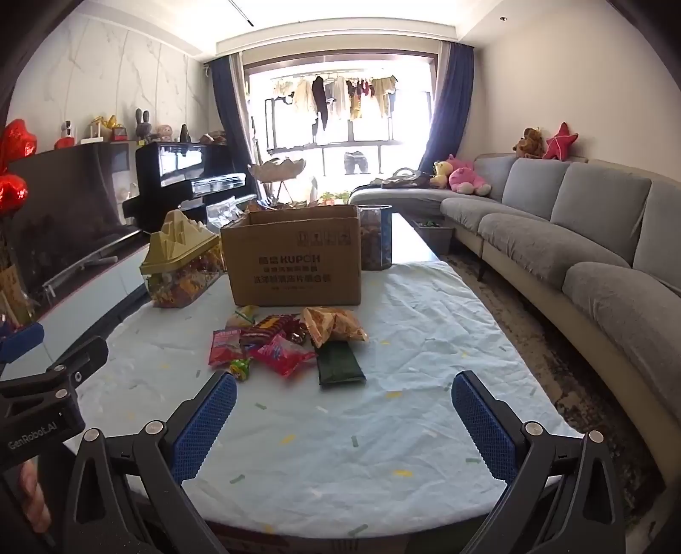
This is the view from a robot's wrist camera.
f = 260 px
1. I need to know if the point at x=244, y=123 is closer than 500cm to the camera. (Y/N)
Y
2. Could you estimate how far the point at x=316, y=309 is from the camera (centimetres)?
35.7
3. The point at x=297, y=293 and the point at x=487, y=345: which one is nearer to the camera?
point at x=487, y=345
